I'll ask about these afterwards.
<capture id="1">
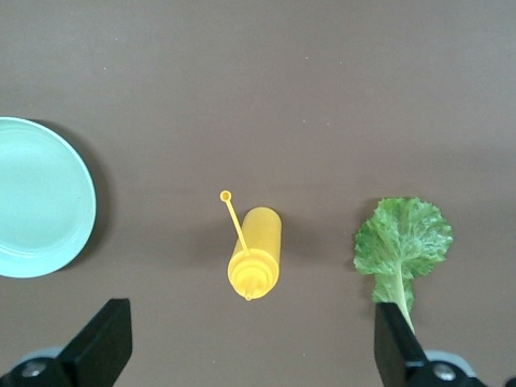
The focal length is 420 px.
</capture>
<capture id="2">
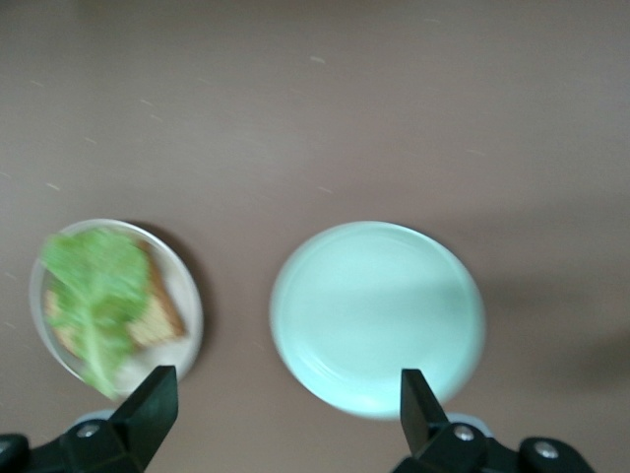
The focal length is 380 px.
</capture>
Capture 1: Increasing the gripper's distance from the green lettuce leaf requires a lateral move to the left.
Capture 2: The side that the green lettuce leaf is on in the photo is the left.
